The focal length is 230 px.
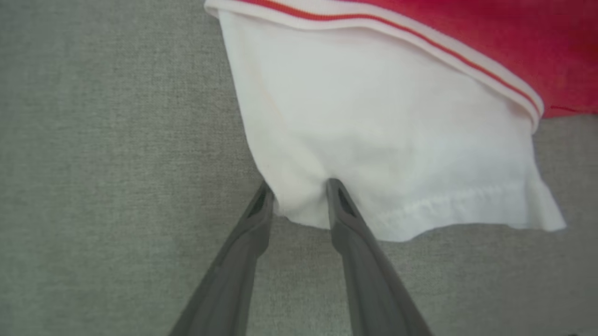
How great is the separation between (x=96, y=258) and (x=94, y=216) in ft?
0.057

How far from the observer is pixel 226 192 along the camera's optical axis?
3.73 inches

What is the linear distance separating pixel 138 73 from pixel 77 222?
2.64 inches

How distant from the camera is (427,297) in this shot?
0.107 meters

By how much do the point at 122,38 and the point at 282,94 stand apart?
75 mm

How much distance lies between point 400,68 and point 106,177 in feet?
0.447

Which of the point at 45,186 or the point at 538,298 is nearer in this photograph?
the point at 45,186

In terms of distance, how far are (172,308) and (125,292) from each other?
21 millimetres

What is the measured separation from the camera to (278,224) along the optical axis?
0.098 meters

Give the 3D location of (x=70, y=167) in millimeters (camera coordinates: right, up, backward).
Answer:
(-94, -3, -91)

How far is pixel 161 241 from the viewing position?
9.4cm

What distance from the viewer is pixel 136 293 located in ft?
0.308

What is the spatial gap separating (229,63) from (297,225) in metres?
0.076

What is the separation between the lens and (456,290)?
4.30 inches

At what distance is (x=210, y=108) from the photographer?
0.096 meters

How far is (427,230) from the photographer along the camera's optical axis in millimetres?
105

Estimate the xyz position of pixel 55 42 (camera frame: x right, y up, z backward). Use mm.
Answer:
(-109, 54, -97)

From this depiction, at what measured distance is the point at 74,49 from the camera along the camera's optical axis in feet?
0.316

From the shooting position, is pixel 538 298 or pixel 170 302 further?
pixel 538 298

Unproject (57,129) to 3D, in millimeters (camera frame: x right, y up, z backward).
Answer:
(-101, 13, -92)
